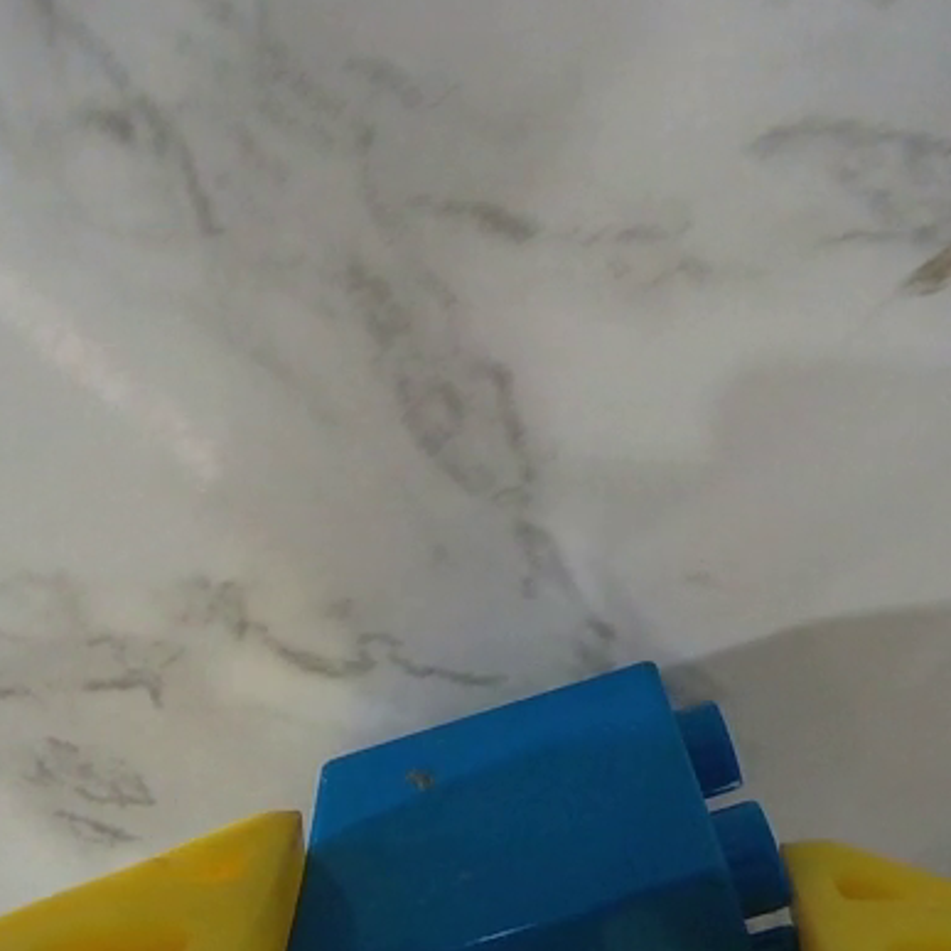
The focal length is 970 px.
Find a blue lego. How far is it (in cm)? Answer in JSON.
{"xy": [529, 898], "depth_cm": 7.8}
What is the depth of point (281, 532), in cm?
10.3
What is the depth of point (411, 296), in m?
0.10
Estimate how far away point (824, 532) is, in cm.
10.7
